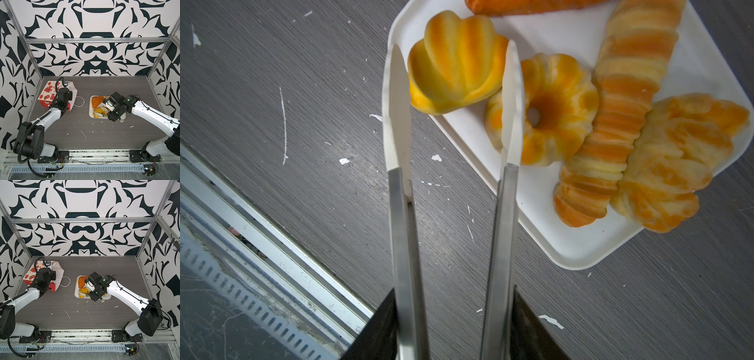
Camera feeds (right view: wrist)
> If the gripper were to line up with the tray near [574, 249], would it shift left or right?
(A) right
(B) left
A
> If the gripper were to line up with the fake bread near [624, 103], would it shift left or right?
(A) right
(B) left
A
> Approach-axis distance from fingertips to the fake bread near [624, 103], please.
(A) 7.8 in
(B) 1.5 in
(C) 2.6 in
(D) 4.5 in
D
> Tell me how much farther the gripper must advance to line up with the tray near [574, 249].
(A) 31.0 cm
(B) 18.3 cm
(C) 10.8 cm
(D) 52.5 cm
C
